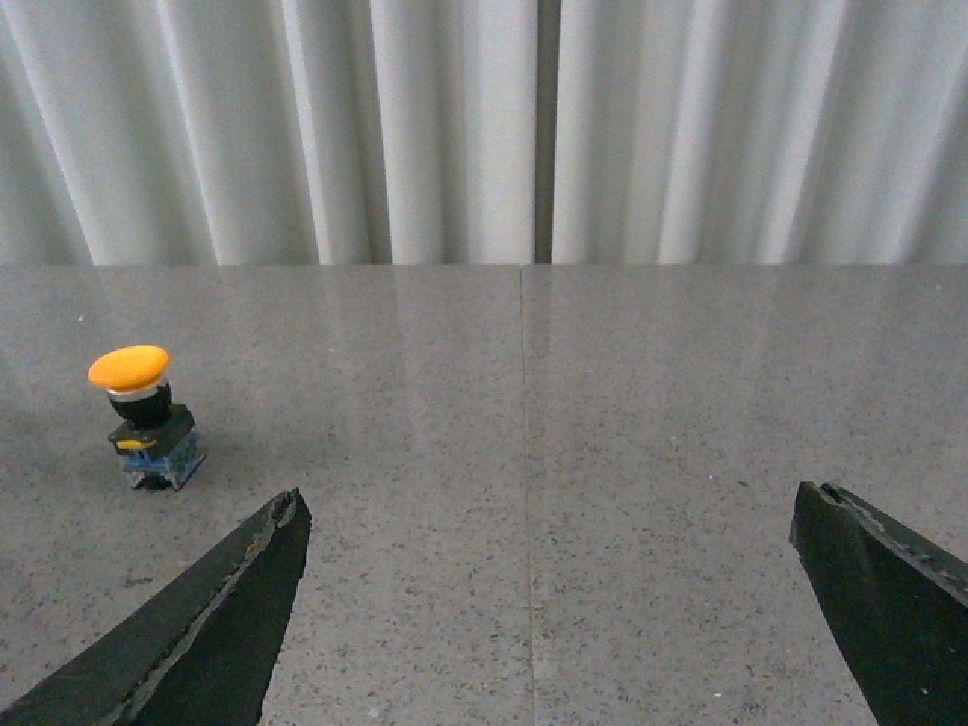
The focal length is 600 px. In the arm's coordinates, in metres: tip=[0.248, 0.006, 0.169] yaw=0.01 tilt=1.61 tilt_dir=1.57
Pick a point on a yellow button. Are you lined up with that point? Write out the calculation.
Yellow button: pixel (142, 418)
Spot straight below the gripper: below the image
Error right in the image ≈ -0.197 m
Error up in the image ≈ 0.198 m
Image right, in the arm's axes = (cos(yaw), sin(yaw)) = (cos(0.01), sin(0.01)) = (1.000, 0.010)
Image up, in the arm's axes = (-sin(yaw), cos(yaw)) = (-0.010, 1.000)
Move = error right × image right + error up × image up = -0.197 × (1.000, 0.010) + 0.198 × (-0.010, 1.000) = (-0.199, 0.196) m
Goal = tip + move = (0.248, 0.006) + (-0.199, 0.196) = (0.049, 0.202) m
Length of the move = √((-0.199)² + 0.196²) = 0.279 m
Lined up (within 0.02 m)? 0.279 ≥ 0.02, so no
